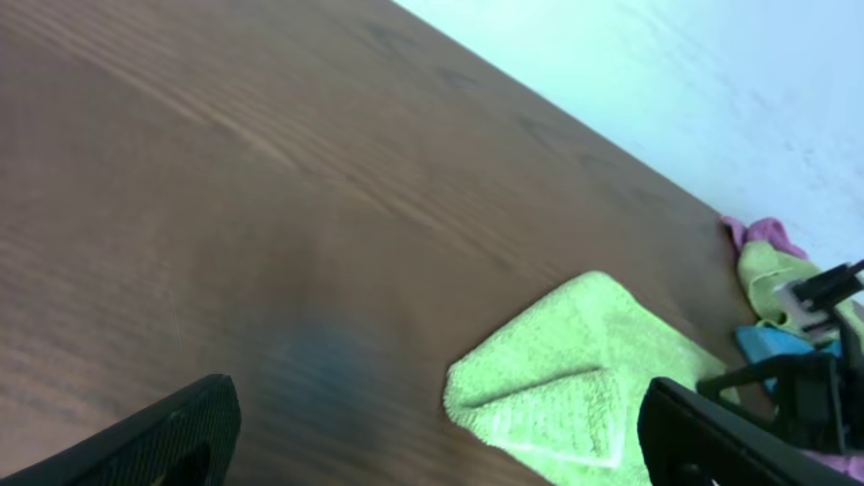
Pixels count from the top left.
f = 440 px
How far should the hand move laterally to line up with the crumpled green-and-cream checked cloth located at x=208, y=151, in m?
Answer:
crumpled green-and-cream checked cloth not found
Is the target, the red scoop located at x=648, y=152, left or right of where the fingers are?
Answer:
not visible
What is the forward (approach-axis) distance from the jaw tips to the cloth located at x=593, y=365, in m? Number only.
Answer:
0.192
